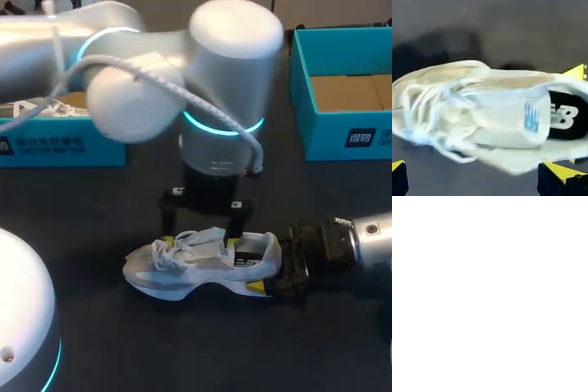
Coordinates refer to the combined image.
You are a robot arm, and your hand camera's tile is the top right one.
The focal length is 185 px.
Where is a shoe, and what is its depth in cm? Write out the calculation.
Position in the image: (497, 117)
Endpoints: (495, 166), (508, 70)
Size in the image = √((508 - 495)² + (166 - 70)²) = 97 px
Real size ≈ 9.1 cm
Distance from the camera = focal length × real size / size in the image = 185 × 9.1 / 97 = 17.4 cm
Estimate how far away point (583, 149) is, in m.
0.153
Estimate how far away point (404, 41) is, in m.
0.263
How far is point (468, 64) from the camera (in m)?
0.232
